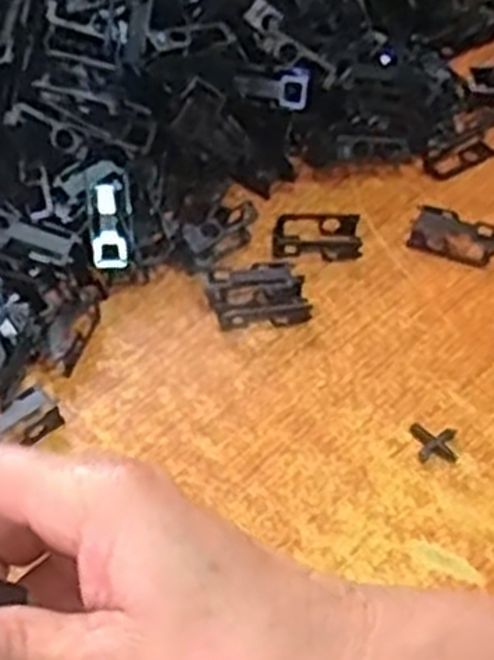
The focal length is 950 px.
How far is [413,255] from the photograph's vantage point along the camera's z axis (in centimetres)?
45.1

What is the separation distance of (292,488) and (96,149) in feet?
0.61

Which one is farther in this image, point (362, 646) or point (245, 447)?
point (245, 447)

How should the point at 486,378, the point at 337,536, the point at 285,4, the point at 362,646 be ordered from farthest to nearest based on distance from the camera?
the point at 285,4 → the point at 486,378 → the point at 337,536 → the point at 362,646

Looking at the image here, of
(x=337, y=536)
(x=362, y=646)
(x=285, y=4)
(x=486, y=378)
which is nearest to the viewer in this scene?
(x=362, y=646)

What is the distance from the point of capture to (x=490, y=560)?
1.125 ft

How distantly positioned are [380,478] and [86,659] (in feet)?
0.53

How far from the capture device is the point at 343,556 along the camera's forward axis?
34.4cm

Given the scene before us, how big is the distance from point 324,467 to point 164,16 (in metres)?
0.22

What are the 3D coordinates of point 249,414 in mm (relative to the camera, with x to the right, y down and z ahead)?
(1, 35, 387)

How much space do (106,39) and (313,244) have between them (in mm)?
132

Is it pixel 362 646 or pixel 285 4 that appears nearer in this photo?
pixel 362 646

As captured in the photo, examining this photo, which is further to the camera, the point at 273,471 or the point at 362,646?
the point at 273,471

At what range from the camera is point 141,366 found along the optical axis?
0.40 meters

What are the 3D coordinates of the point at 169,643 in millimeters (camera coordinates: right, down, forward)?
(-20, 81, 237)

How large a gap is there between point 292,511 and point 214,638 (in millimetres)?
120

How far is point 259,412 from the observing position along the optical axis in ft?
1.27

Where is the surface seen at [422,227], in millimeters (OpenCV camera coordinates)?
(80, -45, 454)

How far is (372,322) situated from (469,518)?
4.08 inches

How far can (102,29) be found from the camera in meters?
0.46

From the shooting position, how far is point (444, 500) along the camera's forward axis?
0.36 metres

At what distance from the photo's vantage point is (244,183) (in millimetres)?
472

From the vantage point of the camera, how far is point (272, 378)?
400 mm
